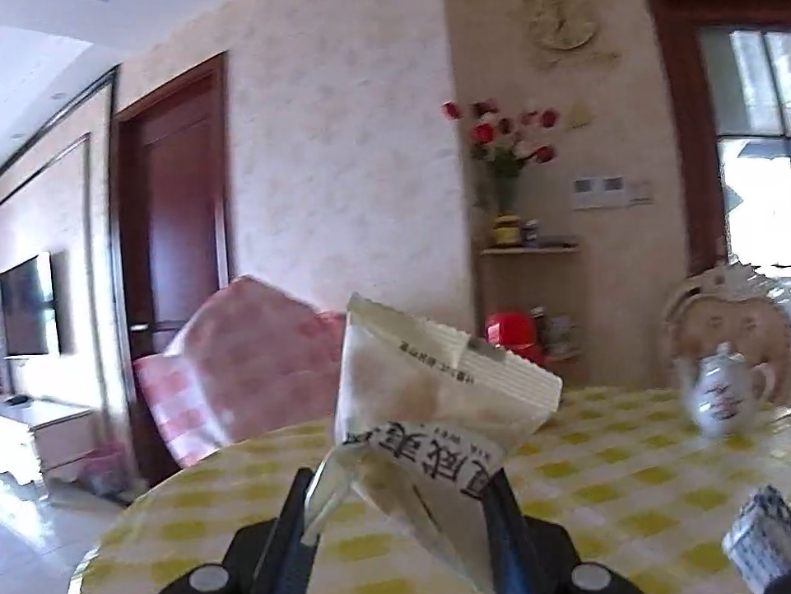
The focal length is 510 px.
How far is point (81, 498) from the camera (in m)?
2.557
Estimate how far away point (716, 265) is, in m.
1.508
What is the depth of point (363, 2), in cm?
156.2
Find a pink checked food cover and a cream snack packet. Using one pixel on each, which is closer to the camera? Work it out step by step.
Pink checked food cover: pixel (256, 363), depth ≈ 145.3 cm
Cream snack packet: pixel (435, 408), depth ≈ 11.1 cm
Compare the depths: 11.1 < 145.3
Closer to the camera: cream snack packet
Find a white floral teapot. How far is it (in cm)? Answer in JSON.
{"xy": [718, 393], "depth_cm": 79.0}
